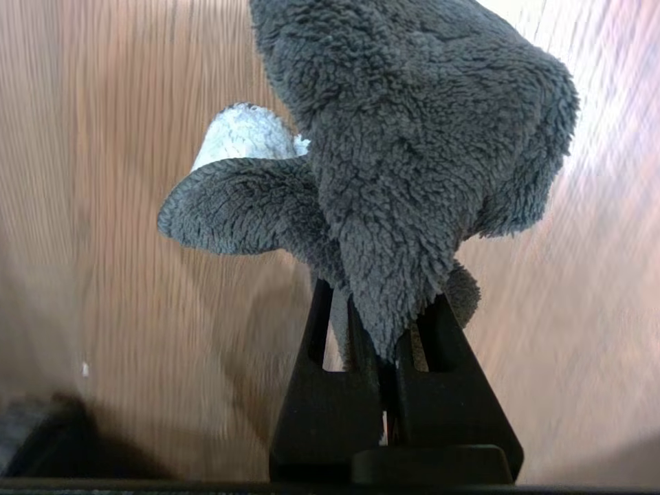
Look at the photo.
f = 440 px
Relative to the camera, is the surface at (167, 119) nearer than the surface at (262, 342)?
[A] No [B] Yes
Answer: [B]
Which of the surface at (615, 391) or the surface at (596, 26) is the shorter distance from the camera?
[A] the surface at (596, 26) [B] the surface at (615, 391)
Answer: [A]
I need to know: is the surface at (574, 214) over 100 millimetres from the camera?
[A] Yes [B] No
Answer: [A]
